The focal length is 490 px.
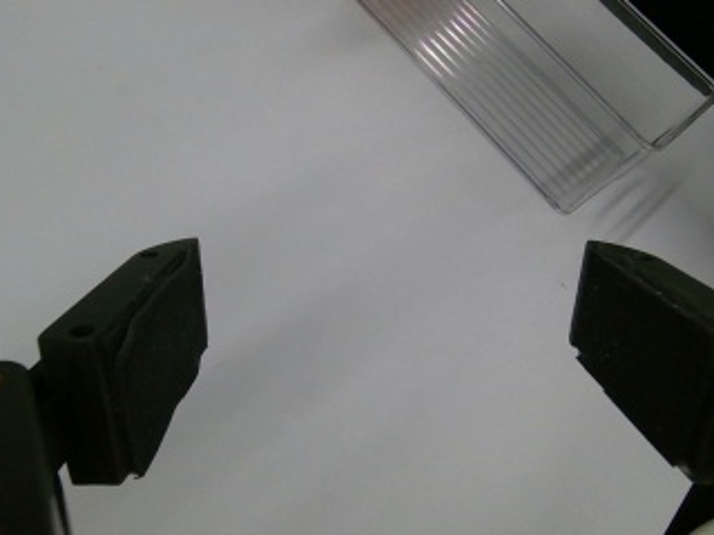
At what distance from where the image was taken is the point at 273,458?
0.207 m

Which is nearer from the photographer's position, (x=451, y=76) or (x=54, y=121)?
(x=54, y=121)

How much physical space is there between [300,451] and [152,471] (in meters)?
0.060

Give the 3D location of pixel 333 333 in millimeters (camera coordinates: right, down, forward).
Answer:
(-12, 32, 239)

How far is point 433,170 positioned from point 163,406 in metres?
0.250

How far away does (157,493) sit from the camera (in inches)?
7.48

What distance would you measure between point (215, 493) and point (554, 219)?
25.2 cm

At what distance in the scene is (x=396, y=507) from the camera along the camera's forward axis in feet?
0.697

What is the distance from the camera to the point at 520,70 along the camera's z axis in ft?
1.207

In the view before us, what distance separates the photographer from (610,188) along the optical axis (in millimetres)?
341

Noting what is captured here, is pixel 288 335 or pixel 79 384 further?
pixel 288 335

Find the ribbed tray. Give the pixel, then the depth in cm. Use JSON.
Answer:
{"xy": [556, 101], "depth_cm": 36.4}

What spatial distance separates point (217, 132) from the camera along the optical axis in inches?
10.63

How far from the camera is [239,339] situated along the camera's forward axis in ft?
0.738

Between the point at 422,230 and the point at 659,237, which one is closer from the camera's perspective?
the point at 422,230

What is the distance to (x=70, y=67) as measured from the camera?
26.2 centimetres

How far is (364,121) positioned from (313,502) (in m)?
0.217

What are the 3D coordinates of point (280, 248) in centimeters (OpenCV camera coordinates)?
(-4.0, -1.0, 25.1)
